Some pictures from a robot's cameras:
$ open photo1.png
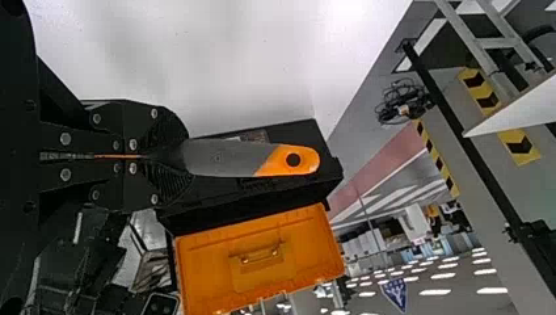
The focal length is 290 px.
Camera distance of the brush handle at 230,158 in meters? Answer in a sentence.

I'd estimate 0.19m.

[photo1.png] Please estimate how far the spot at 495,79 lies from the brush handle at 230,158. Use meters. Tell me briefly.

~1.33m

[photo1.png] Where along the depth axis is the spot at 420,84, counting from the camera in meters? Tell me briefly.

About 2.17m.

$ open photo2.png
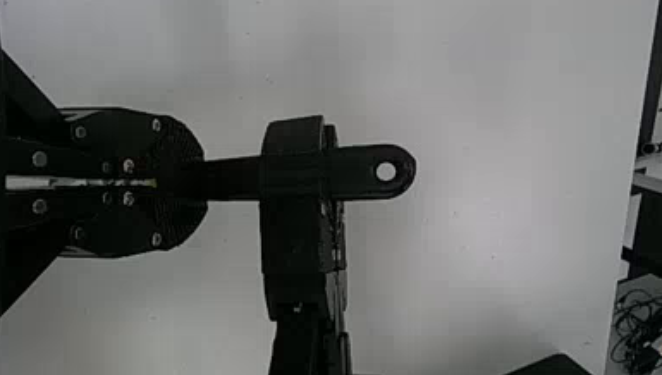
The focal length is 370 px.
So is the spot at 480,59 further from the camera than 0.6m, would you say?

no

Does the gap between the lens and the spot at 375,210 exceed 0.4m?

no

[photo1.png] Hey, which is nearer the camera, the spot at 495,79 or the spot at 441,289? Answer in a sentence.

The nearer one is the spot at 495,79.

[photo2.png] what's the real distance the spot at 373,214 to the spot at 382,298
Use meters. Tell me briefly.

Roughly 0.08m in a straight line.

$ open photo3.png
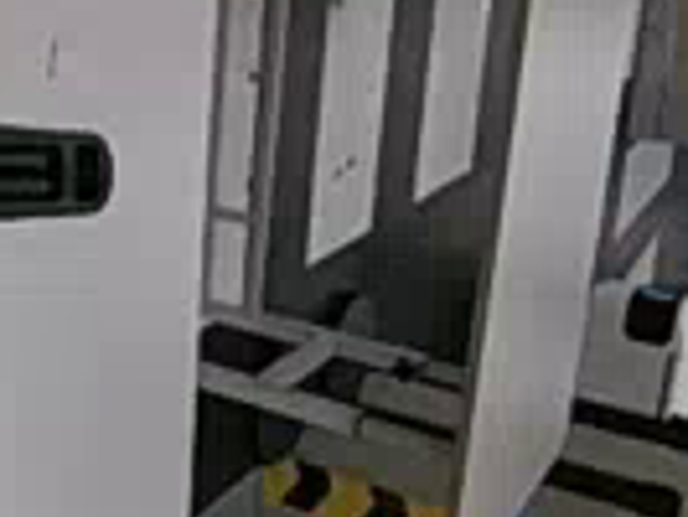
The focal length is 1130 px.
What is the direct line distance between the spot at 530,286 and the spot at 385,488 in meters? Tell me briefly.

Roughly 1.37m in a straight line.

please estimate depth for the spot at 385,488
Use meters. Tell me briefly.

Roughly 2.73m.

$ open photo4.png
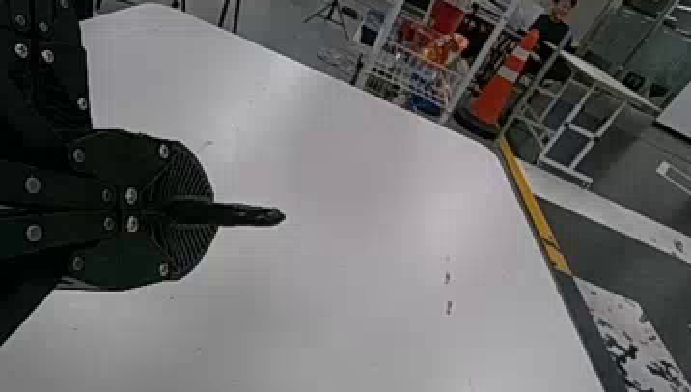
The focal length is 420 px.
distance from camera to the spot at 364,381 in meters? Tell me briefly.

Approximately 0.26m.

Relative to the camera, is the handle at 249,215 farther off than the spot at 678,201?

no

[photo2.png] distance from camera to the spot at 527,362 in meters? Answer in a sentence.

I'd say 0.42m.

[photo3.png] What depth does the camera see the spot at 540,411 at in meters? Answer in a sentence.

It's about 1.68m away.

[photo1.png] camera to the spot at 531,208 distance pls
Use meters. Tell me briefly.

About 1.89m.

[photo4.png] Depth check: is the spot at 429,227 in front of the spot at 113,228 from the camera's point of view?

no

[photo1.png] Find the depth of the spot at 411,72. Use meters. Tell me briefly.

Approximately 2.00m.

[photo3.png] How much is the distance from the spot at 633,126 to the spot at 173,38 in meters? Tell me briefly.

About 6.23m, straight-line.

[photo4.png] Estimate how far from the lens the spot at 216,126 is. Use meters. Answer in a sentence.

That's 0.43m.

